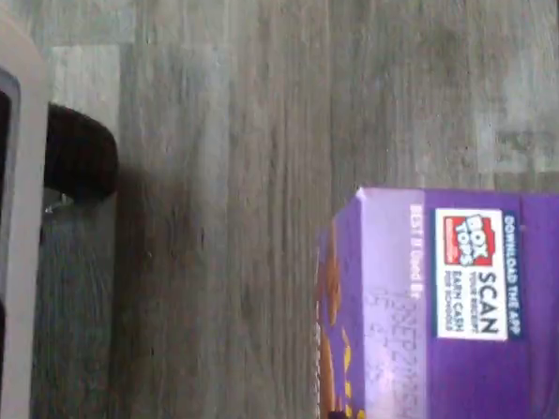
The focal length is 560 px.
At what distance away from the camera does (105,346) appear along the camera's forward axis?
54.5 cm

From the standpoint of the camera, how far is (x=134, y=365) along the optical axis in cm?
54.0

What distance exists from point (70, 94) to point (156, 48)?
99mm

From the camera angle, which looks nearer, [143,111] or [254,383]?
[254,383]

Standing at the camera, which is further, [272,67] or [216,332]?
[272,67]

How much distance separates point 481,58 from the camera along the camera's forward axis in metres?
0.562

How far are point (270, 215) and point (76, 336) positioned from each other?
219mm

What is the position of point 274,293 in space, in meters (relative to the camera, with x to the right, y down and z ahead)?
(-0.005, 0.081, 0.541)

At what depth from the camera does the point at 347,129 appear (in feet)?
1.838

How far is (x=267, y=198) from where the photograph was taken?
0.555 metres

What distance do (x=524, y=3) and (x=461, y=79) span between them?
0.333 feet

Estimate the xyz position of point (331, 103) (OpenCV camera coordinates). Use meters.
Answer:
(0.052, -0.106, 0.566)

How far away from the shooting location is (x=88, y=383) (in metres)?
0.541

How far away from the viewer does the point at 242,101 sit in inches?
22.54

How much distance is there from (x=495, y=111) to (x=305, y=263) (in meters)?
0.239

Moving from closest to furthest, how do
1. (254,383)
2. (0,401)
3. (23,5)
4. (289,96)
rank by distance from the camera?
1. (0,401)
2. (254,383)
3. (289,96)
4. (23,5)

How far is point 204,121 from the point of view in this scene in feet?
1.878

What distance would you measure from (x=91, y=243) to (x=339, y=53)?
311 mm

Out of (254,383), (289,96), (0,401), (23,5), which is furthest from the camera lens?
(23,5)

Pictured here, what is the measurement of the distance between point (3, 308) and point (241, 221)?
29.1cm

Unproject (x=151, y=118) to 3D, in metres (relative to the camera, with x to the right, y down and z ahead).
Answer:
(-0.129, -0.092, 0.577)

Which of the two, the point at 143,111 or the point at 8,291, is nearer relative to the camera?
the point at 8,291

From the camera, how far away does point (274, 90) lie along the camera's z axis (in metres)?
0.572
